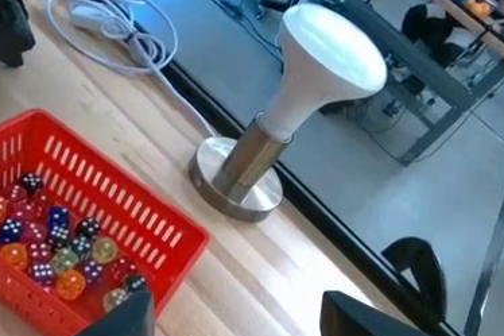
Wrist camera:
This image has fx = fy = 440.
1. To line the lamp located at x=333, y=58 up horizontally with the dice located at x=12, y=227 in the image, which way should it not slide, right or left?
right
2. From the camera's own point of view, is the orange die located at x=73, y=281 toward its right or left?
left
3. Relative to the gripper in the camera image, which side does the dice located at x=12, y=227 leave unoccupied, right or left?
right
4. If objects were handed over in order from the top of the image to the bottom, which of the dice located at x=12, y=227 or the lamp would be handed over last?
the dice
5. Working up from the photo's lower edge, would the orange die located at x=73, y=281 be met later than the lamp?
no
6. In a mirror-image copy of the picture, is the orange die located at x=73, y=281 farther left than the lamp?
no
